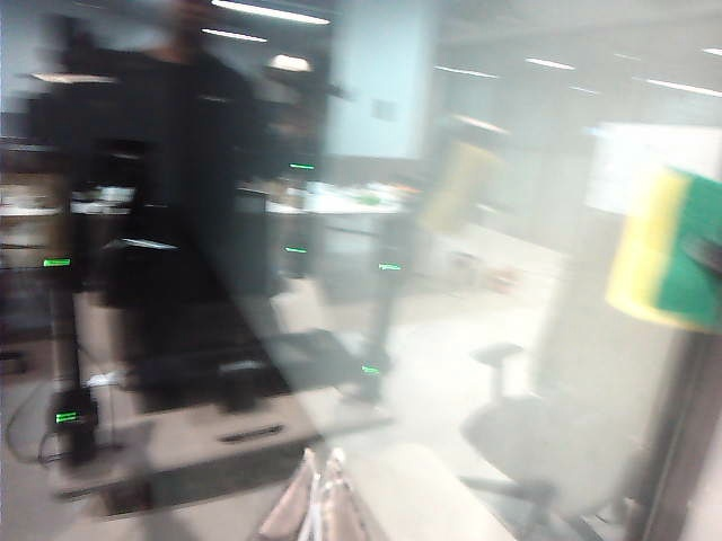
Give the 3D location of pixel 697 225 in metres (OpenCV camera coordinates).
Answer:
(0.214, -0.030, 0.338)

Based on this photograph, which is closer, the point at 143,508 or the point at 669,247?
the point at 669,247

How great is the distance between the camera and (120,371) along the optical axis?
1292 mm

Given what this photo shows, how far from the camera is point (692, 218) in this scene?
0.34 m

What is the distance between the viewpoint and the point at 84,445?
983 mm

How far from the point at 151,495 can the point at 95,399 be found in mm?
210

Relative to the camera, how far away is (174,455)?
3.371ft

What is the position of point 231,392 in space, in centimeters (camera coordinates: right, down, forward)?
(-32.2, 28.1, 118.9)

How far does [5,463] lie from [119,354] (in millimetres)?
405

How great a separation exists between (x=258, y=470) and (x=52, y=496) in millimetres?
367

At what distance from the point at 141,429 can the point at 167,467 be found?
0.473ft

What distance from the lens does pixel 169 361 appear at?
49.50 inches

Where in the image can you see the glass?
[496,283]

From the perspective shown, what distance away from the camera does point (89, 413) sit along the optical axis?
0.96 metres

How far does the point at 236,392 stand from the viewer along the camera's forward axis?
1.19 metres

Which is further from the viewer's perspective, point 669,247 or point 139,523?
point 139,523

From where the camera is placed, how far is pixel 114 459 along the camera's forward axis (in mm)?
1002

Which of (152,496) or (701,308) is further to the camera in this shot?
(152,496)
